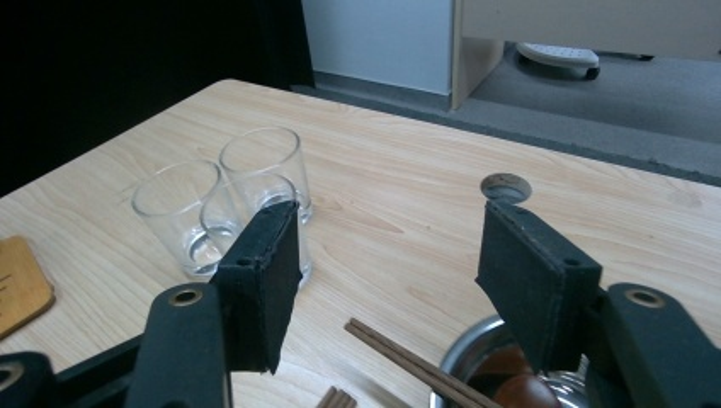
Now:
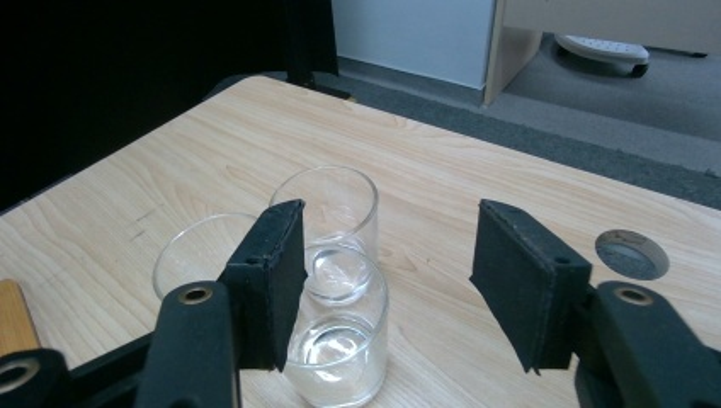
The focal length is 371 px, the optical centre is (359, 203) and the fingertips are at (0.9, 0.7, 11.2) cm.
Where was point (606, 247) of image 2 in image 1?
[496, 190]
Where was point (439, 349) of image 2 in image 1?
[352, 257]
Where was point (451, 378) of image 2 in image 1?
[358, 274]
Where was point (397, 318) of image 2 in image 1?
[321, 240]
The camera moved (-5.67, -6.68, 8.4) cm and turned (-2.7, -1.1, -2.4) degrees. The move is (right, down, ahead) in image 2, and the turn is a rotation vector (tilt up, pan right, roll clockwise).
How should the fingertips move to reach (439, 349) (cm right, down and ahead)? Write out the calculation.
In image 1: (352, 257)
Lens distortion: small
Corrected for the turn = (352, 257) rotated by (2.7, 1.1, 2.4) degrees = (357, 239)
Shift in y = 239 − 349 = -110 px
Pixels from centre = 239 − 203 = 36 px
Depth = (focal length × move down − pixels from centre × move ahead) ÷ shift = (371 × (-6.68) − 36 × 8.4) ÷ (-110) = (-2478.28 − 302.4) ÷ (-110) = -2780.68 ÷ (-110) = 25.3 cm
Right of the camera = (x − centre x) × depth ÷ focal length = (439 − 359) × 25.3 ÷ 371 = 5.5 cm
Down from the camera = (y − centre y) × depth ÷ focal length = (349 − 203) × 25.3 ÷ 371 = 10.0 cm
From the fingertips = (right, down, depth) − fingertips = (5.5, 10.0, 25.3) − (0.9, 0.7, 11.2) = (4.6, 9.3, 14.1) cm
Would the fingertips close on that exact spot? no
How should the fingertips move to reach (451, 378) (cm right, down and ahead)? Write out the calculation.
In image 1: (358, 274)
Lens distortion: small
Corrected for the turn = (358, 274) rotated by (2.7, 1.1, 2.4) degrees = (363, 256)
Shift in y = 256 − 378 = -122 px
Pixels from centre = 256 − 203 = 53 px
Depth = (focal length × move down − pixels from centre × move ahead) ÷ shift = (371 × (-6.68) − 53 × 8.4) ÷ (-122) = (-2478.28 − 445.2) ÷ (-122) = -2923.48 ÷ (-122) = 24.0 cm
Right of the camera = (x − centre x) × depth ÷ focal length = (451 − 359) × 24.0 ÷ 371 = 6.0 cm
Down from the camera = (y − centre y) × depth ÷ focal length = (378 − 203) × 24.0 ÷ 371 = 11.3 cm
From the fingertips = (right, down, depth) − fingertips = (6.0, 11.3, 24.0) − (0.9, 0.7, 11.2) = (5.1, 10.6, 12.8) cm
Would the fingertips close on that exact spot? no
